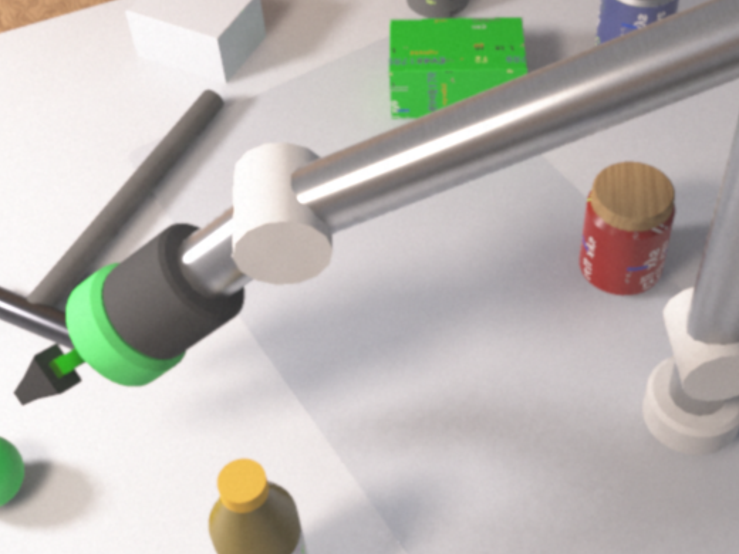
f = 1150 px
Would you say the point at <144, 40> sits under 500 millimeters away from the camera? Answer yes or no.
Answer:
no
Is the point at <66, 95> set back farther from the camera than the point at <651, 270>? Answer yes or no.
Answer:
yes
The point at <479, 56> is how far from the box at <196, 24> (mm)?
Answer:
283
What's the z-distance of the box at <196, 24> from the camera (mm)?
Answer:
1147
